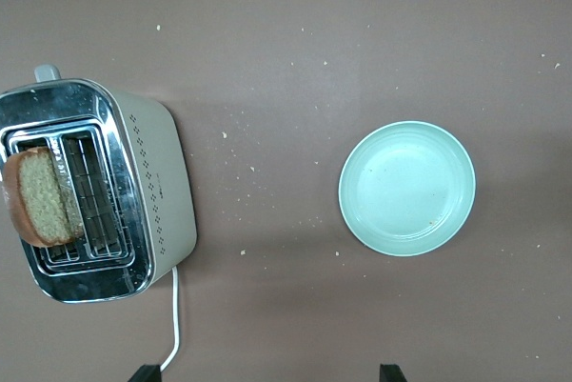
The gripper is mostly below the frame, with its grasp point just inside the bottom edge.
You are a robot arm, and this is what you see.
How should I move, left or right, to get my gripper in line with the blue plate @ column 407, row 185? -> right
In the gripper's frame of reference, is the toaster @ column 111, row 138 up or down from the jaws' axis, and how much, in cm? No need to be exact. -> up: 14 centimetres
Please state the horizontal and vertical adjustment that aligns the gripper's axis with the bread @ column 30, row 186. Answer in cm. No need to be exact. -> left: 26 centimetres and up: 9 centimetres
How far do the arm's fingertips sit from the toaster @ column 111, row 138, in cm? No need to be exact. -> 33 centimetres
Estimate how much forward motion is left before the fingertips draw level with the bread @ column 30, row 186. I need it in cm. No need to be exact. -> 22 centimetres
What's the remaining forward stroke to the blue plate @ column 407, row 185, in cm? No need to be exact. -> 40 centimetres
